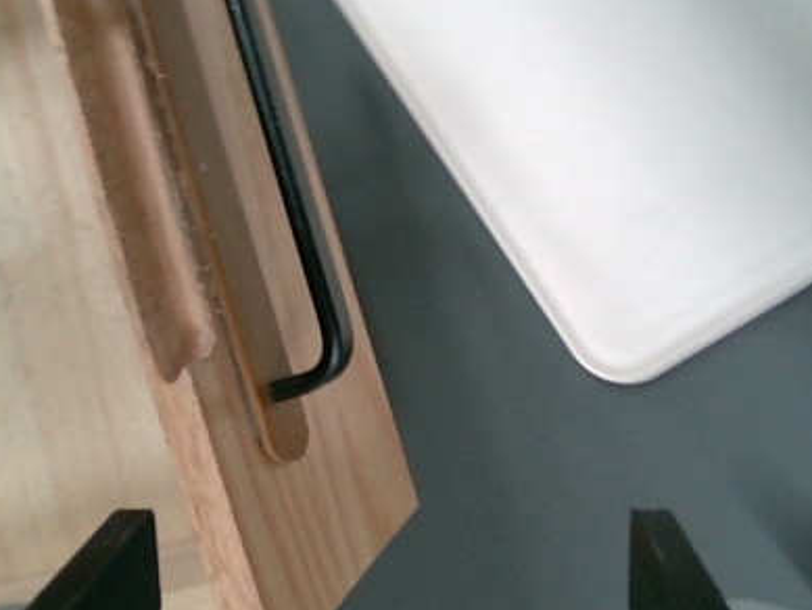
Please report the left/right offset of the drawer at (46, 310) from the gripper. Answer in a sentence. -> The lateral offset of the drawer at (46, 310) from the gripper fingertips is 16.5 cm left.
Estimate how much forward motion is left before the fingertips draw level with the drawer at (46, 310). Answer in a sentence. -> Moving straight along its axis, the tool tip reaches the level of the drawer at (46, 310) after 20.4 cm.
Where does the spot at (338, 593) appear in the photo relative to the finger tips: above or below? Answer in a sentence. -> In the photo, the spot at (338, 593) is below the finger tips.
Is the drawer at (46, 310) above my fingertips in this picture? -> Yes.
